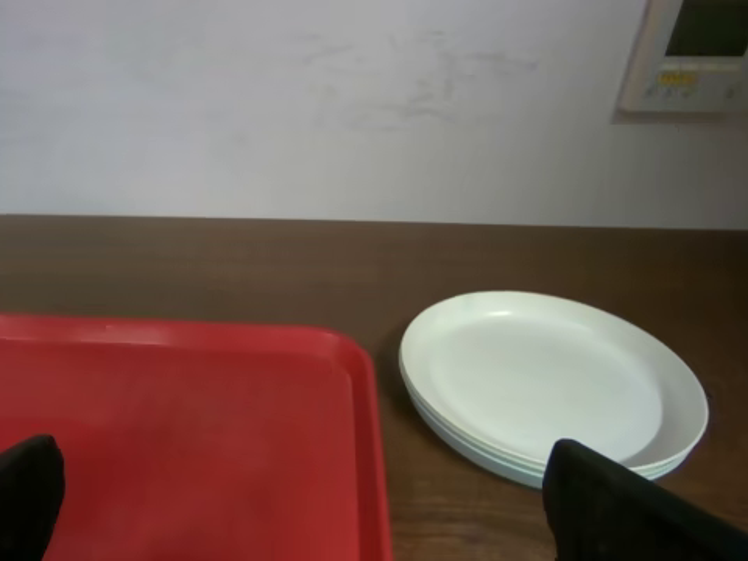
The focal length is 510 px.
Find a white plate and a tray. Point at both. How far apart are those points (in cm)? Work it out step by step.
White plate: at (532, 368), depth ≈ 37.5 cm
Tray: at (209, 418), depth ≈ 33.1 cm
Difference in the image plane ≈ 23.3 cm
Depth difference = 37.5 - 33.1 = 4.4 cm
Total distance = √(difference in the image plane² + depth difference²) = √(23.3² + 4.4²) = 23.7 cm
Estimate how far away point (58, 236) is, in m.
0.574
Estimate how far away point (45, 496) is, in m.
0.089
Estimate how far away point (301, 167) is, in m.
0.598
